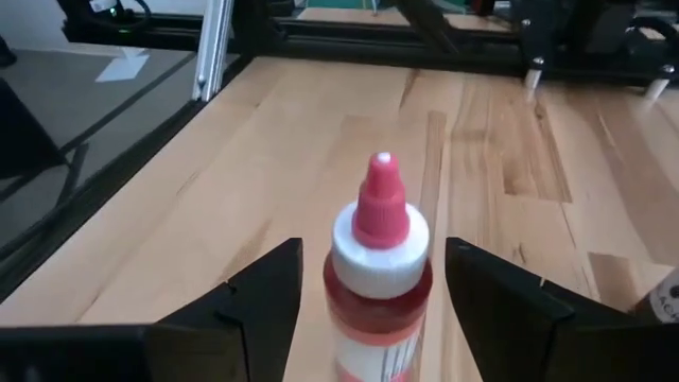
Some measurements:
Q1. Could you estimate how far the red bottle at pixel (378,265) is from the fingertips of the gripper, in inches?
A1. 0.8 inches.

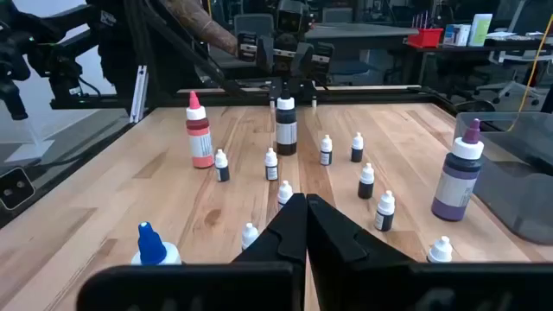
Q2. Could you estimate how far the small bottle at pixel (386,204) is from the fingertips of the gripper, in inches?
A2. 8.6 inches.

